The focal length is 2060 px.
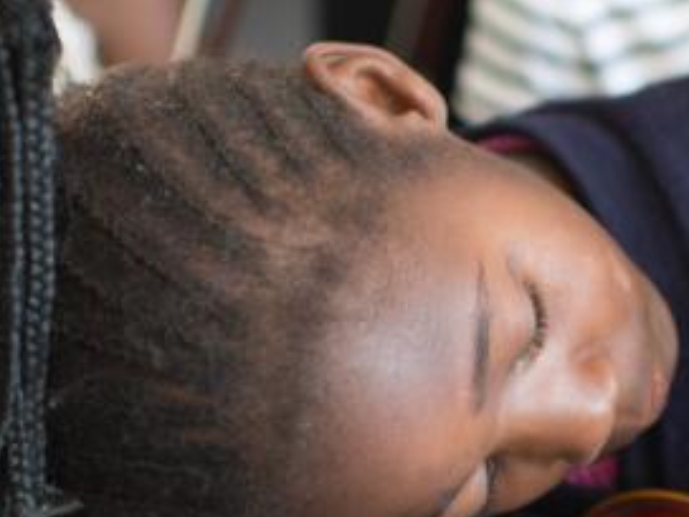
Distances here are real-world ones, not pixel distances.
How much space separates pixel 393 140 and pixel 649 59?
411mm

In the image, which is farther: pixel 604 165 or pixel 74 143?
pixel 604 165

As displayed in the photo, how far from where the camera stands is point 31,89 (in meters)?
0.68

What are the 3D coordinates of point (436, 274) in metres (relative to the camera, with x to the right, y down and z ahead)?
(0.03, 0.01, 0.72)

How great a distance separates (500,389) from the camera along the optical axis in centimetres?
74

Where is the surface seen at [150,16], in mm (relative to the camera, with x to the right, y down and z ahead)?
(-125, -156, 1339)

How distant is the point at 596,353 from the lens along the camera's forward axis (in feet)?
2.53

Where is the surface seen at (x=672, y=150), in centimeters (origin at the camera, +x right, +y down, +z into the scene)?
(14, -5, 91)

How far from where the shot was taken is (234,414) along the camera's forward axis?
2.30 feet

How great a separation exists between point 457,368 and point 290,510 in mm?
78

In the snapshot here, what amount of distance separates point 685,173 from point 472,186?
178 millimetres

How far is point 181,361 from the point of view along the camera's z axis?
27.4 inches

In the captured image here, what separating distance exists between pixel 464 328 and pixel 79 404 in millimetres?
138

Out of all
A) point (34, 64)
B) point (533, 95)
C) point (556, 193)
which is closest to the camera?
point (34, 64)

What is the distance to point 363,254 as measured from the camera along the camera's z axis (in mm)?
711

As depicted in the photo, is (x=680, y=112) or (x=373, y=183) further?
(x=680, y=112)

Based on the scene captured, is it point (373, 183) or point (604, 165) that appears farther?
point (604, 165)

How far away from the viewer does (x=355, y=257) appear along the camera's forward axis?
0.71m

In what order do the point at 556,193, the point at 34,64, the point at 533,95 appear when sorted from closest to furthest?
1. the point at 34,64
2. the point at 556,193
3. the point at 533,95

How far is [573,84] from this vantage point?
3.78 feet

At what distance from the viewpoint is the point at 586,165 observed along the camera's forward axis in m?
0.89

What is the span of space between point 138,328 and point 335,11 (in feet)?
2.81

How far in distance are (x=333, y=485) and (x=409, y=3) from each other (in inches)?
30.7
